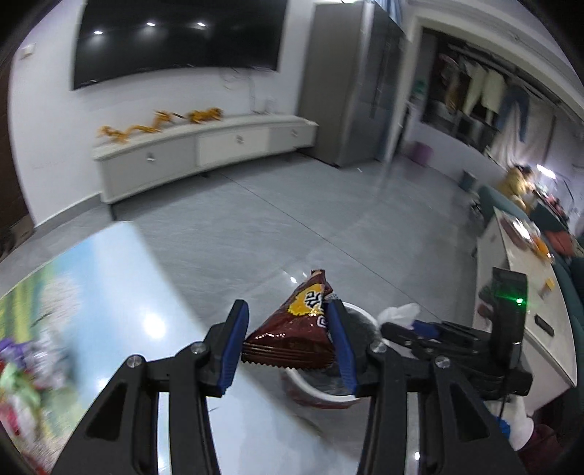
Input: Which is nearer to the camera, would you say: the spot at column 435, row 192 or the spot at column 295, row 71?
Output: the spot at column 295, row 71
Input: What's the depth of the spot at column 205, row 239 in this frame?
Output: around 1.02 metres
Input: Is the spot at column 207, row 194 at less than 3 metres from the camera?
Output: yes
